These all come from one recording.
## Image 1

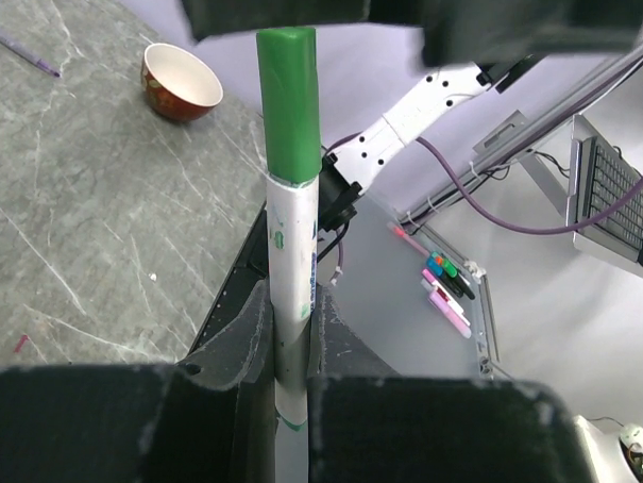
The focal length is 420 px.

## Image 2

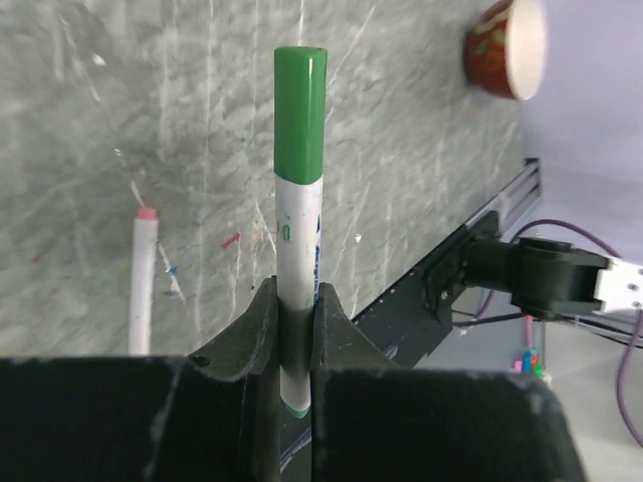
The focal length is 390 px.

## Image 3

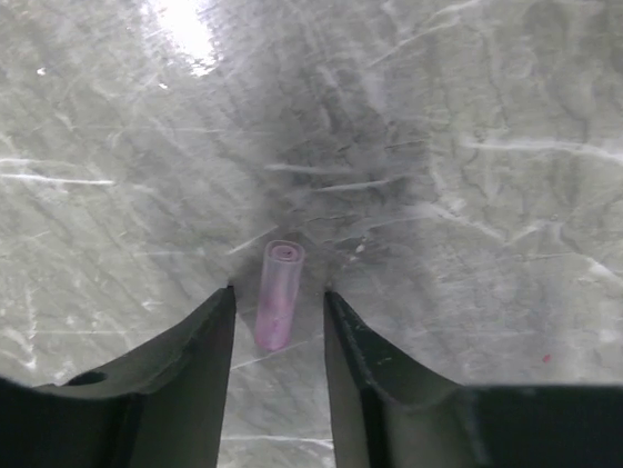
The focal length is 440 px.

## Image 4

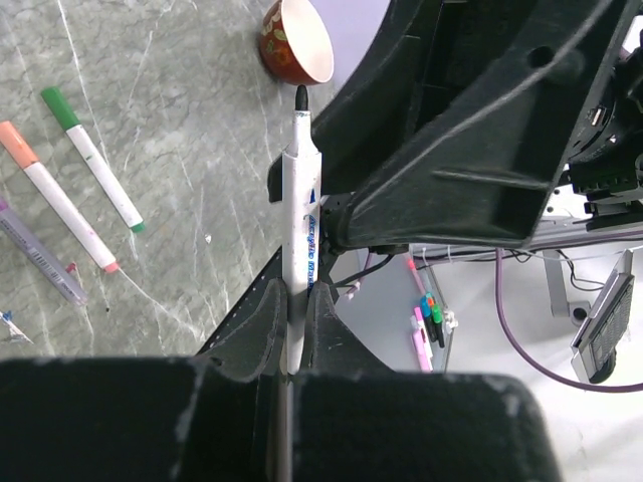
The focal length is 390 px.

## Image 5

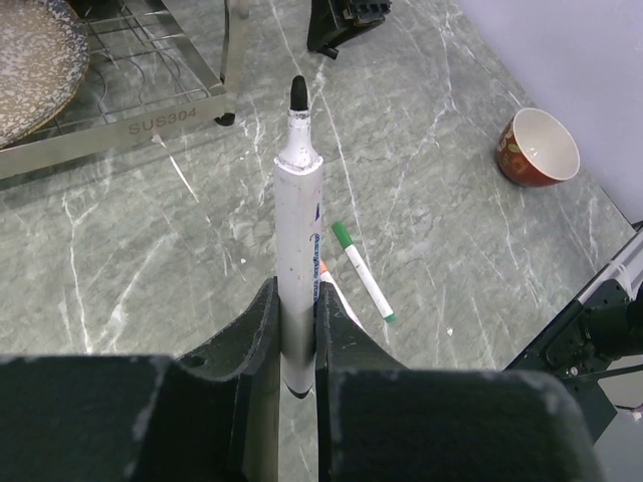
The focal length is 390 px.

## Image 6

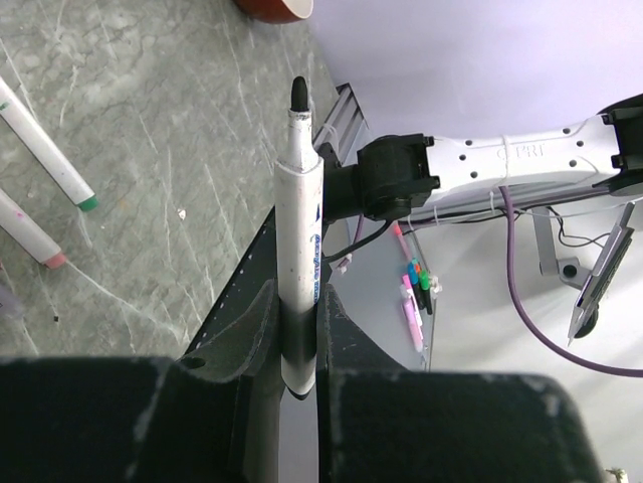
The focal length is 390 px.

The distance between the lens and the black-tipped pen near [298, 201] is 9.7 cm.
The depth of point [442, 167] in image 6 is 40.8 cm.
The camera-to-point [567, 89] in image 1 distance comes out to 71.0 cm.
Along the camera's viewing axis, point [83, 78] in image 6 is 26.1 cm out.
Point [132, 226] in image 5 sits 37.2 cm from the camera.
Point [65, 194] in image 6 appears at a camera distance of 23.7 cm.
